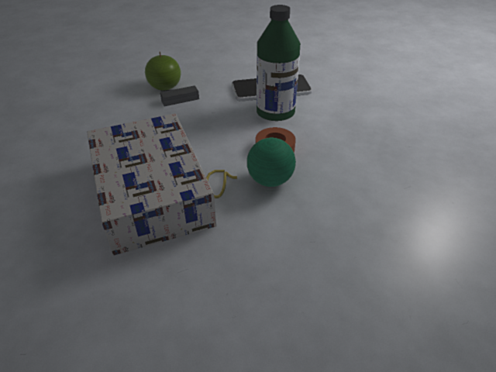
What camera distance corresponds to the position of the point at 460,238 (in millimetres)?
502

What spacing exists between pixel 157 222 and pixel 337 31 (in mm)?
728

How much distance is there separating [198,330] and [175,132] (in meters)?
0.274

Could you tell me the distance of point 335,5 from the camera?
3.668 ft

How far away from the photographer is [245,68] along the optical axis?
0.844 meters

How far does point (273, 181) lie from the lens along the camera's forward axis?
0.541m

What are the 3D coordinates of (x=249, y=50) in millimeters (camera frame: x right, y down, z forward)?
(3, -297, 908)

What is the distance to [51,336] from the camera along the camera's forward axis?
0.410 m

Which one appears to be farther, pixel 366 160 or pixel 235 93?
pixel 235 93

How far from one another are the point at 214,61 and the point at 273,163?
1.396ft

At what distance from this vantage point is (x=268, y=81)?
653mm

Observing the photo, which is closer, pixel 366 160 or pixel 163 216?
pixel 163 216

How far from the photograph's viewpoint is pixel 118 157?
531 millimetres

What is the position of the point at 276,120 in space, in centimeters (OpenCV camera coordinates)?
(4.8, -11.1, 69.6)

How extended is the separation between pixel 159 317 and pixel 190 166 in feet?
0.609

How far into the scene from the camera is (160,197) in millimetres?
475

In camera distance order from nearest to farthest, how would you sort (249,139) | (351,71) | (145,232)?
(145,232), (249,139), (351,71)
